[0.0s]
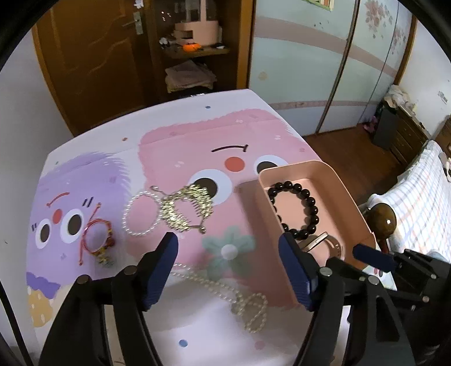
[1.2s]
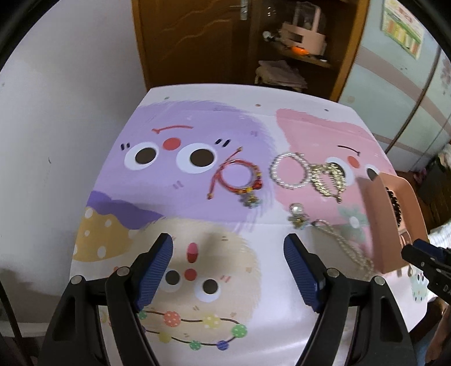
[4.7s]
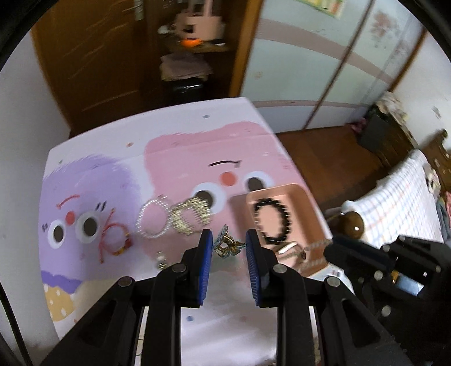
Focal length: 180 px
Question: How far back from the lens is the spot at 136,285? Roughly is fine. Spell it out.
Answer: three inches

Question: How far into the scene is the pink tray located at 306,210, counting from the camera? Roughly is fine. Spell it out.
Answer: thirteen inches

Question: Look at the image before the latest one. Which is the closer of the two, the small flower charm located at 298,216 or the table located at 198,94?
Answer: the small flower charm

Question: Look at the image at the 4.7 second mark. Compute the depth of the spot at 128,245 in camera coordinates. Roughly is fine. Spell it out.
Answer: eleven inches

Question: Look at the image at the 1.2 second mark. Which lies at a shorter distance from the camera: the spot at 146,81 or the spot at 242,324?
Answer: the spot at 242,324

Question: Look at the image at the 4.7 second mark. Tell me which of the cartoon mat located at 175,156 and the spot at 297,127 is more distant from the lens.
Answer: the spot at 297,127

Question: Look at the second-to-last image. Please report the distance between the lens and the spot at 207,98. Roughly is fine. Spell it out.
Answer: sixteen inches

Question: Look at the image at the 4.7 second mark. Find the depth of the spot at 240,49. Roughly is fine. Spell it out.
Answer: twenty-five inches

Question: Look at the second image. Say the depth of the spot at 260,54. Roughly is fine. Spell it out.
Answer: forty-three inches

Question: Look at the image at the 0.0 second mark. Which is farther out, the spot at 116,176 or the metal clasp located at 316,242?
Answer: the spot at 116,176

